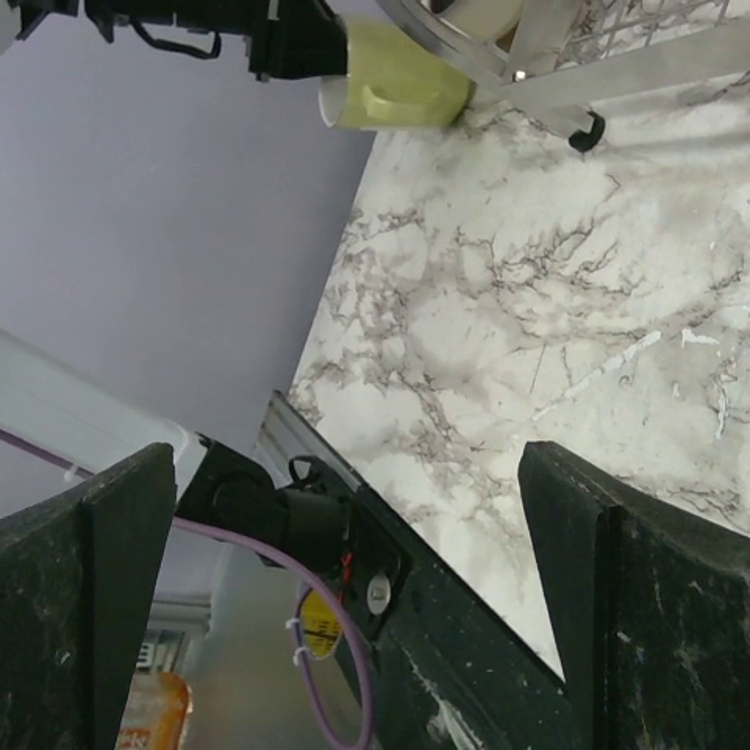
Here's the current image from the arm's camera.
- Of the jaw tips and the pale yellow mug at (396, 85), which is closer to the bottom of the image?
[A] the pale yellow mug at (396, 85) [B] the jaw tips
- B
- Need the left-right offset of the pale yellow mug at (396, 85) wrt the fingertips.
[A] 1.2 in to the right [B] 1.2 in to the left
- A
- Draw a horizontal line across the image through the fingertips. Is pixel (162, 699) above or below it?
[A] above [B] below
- B
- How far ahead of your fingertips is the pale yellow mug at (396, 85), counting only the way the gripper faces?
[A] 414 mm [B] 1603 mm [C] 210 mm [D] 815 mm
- A
